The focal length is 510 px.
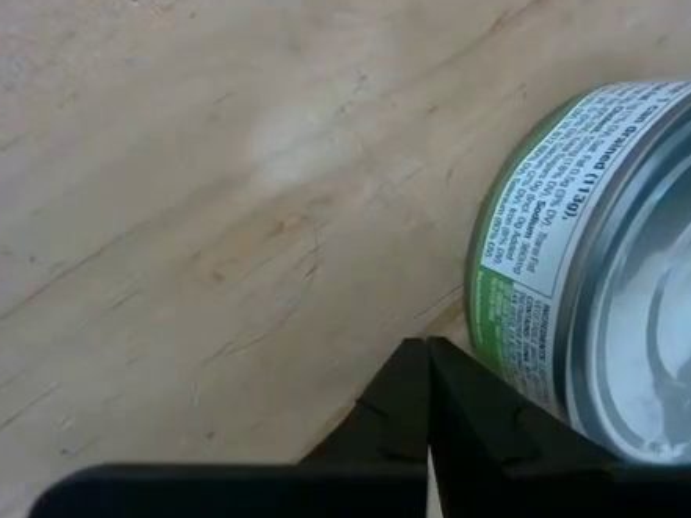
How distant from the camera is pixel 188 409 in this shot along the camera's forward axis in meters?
0.092

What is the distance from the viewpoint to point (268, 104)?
7.8cm

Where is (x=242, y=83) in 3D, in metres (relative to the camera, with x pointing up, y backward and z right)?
(0.027, -0.080, -0.016)

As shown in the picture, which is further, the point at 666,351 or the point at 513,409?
the point at 666,351

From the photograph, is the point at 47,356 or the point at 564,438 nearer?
the point at 564,438

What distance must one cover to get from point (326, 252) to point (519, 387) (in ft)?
0.144

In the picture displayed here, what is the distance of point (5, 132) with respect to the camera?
0.074m

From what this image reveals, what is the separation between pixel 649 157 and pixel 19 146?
0.096 meters

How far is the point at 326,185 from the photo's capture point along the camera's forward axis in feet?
0.276

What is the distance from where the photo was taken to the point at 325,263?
0.088m

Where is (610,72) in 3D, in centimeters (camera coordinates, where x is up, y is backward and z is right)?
(3.8, -10.0, 5.4)

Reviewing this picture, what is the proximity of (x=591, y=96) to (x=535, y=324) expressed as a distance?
4.7 centimetres

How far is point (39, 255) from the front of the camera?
7.9 cm

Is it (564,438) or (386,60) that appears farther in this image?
(386,60)

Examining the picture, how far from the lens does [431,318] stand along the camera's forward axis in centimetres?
9.8

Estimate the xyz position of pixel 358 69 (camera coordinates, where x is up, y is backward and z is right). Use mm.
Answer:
(30, -81, 2)

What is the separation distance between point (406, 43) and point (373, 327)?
5.0 cm

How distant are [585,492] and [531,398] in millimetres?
54

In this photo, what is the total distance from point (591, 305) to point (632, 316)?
15mm

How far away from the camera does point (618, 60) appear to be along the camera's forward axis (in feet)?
0.325

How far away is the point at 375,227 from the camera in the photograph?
0.089m
